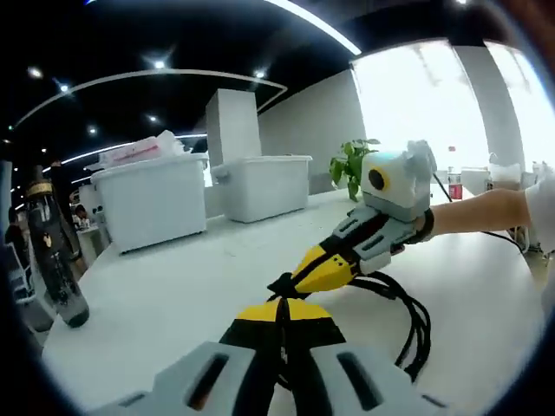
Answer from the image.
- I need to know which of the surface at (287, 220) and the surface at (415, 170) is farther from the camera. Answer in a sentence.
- Of the surface at (287, 220) and the surface at (415, 170), the more remote from the camera is the surface at (287, 220).
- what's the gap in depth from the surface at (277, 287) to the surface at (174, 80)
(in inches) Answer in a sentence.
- The camera's distance to the surface at (174, 80) is greater than its distance to the surface at (277, 287) by 74.4 inches.
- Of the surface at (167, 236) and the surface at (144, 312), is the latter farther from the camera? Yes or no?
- No.
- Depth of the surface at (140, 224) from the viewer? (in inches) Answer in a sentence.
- The camera is separated from the surface at (140, 224) by 17.5 inches.
